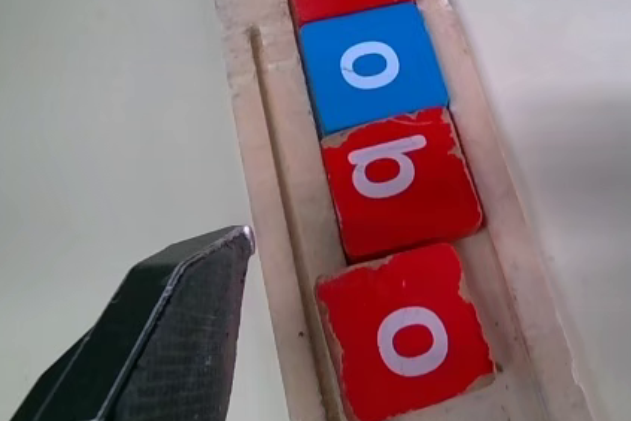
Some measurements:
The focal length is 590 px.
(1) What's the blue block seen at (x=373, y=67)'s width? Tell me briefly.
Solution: 0.032 meters
